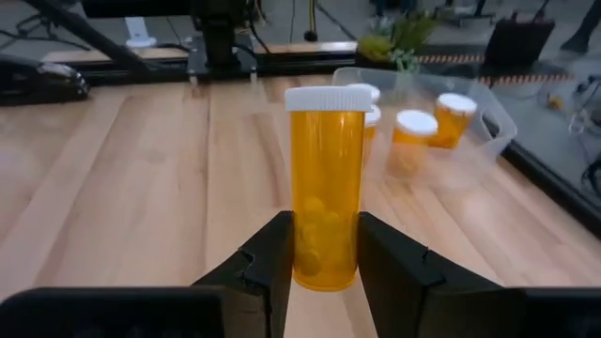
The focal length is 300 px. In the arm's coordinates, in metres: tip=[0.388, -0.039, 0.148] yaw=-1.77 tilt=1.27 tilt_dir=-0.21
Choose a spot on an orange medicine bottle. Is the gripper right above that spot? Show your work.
Orange medicine bottle: pixel (326, 108)
Spot straight below the gripper: (327, 221)
Offset right in the image: about -0.005 m
Offset up in the image: about 0.003 m
Image right, in the arm's axes = (cos(yaw), sin(yaw)) = (cos(-1.77), sin(-1.77)) = (-0.198, -0.980)
Image up, in the arm's axes = (-sin(yaw), cos(yaw)) = (0.980, -0.198)
Move = offset right * image right + offset up * image up = -0.005 * (-0.198, -0.980) + 0.003 * (0.980, -0.198) = (0.004, 0.004) m
New position = tip + move = (0.388, -0.039) + (0.004, 0.004) = (0.392, -0.035) m
Distance to move = sqrt(0.004^2 + 0.004^2) = 0.006 m
Lined up (within 0.02 m)? 0.006 < 0.02, so yes
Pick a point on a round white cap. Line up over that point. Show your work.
Round white cap: pixel (457, 102)
Spot straight below the gripper: (327, 221)
Offset right in the image: about 0.193 m
Offset up in the image: about 0.279 m
Image right, in the arm's axes = (cos(yaw), sin(yaw)) = (cos(-1.77), sin(-1.77)) = (-0.198, -0.980)
Image up, in the arm's axes = (-sin(yaw), cos(yaw)) = (0.980, -0.198)
Move = offset right * image right + offset up * image up = 0.193 * (-0.198, -0.980) + 0.279 * (0.980, -0.198) = (0.235, -0.244) m
New position = tip + move = (0.388, -0.039) + (0.235, -0.244) = (0.623, -0.283) m
Distance to move = sqrt(0.235^2 + (-0.244)^2) = 0.339 m
Already lined up (within 0.02 m)? 0.339 >= 0.02, so no
